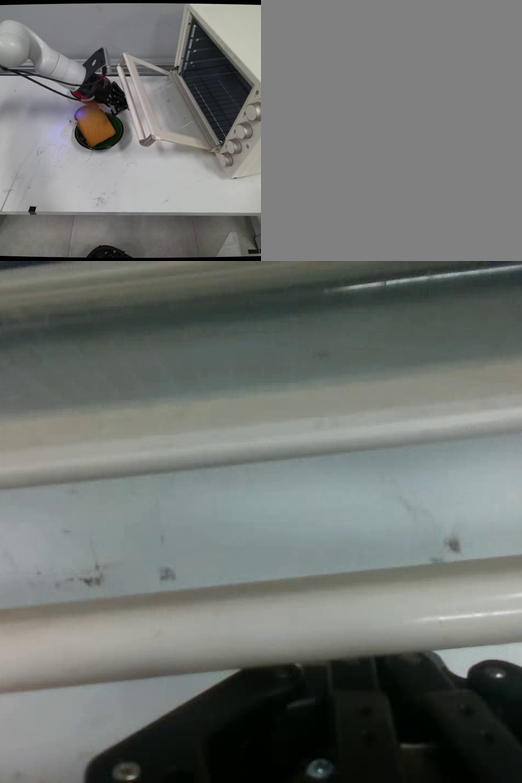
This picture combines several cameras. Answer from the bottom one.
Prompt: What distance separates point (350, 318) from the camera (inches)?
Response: Approximately 15.0 in.

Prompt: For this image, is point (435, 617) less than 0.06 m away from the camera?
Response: no

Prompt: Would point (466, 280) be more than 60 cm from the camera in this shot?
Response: no

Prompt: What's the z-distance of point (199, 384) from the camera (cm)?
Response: Somewhere near 37.2 cm.

